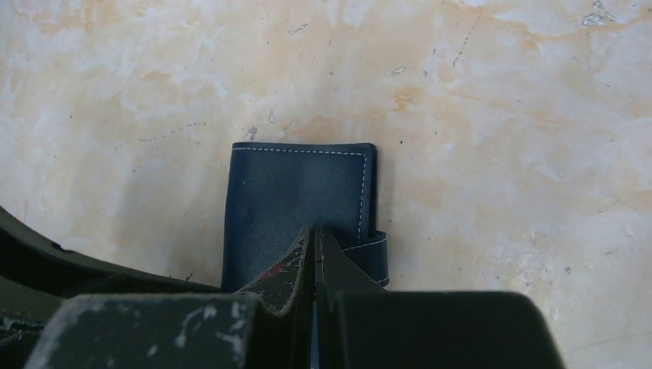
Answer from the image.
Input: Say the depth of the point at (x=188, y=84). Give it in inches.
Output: Roughly 7.9 inches from the viewpoint.
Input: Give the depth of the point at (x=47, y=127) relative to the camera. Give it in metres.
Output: The camera is 0.231 metres from the point at (x=47, y=127).
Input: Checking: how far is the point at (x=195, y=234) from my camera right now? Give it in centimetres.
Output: The depth is 19.1 centimetres.
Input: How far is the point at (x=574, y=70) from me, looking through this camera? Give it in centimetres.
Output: The camera is 14.6 centimetres from the point at (x=574, y=70).
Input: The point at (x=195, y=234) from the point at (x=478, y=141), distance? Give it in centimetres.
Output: My estimate is 15.8 centimetres.
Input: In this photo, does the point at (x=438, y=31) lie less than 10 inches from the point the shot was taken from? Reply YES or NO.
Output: YES
